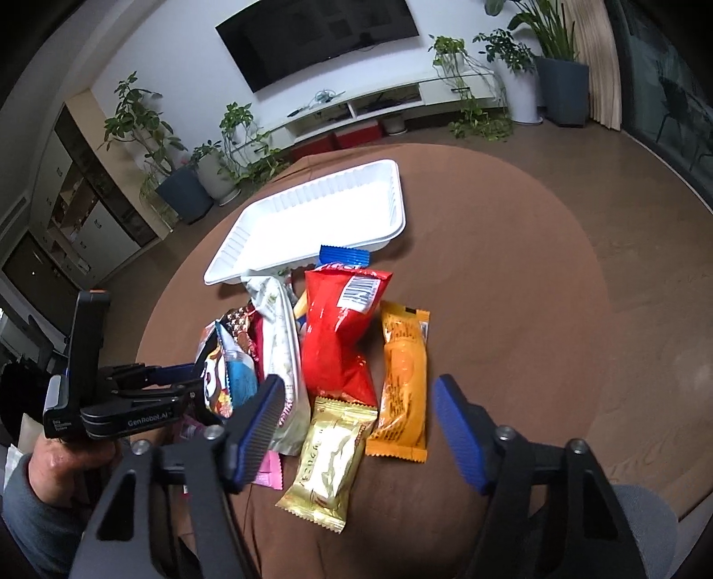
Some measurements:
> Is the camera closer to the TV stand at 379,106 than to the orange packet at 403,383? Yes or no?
no
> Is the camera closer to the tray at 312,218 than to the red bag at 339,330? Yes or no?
no
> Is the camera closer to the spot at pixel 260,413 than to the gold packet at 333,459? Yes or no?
yes
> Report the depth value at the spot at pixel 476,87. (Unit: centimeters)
That's 121.0 cm.
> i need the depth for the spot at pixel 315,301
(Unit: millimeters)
About 199 mm from the camera.
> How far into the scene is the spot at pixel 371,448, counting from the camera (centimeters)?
I'd estimate 14.9 cm.
